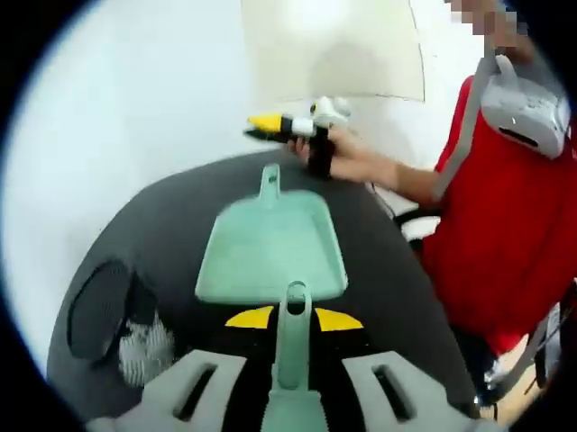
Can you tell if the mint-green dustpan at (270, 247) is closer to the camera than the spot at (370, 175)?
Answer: Yes.
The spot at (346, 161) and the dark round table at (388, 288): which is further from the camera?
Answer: The spot at (346, 161).
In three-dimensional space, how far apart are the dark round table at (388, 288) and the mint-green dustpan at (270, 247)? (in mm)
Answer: Around 123 millimeters.
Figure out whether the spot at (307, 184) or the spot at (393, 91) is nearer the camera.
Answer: The spot at (307, 184).
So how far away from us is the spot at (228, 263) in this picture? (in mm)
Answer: Around 188 millimeters.
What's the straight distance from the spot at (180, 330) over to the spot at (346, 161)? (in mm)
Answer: Around 335 millimeters.
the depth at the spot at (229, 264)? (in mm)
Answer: Around 187 millimeters.
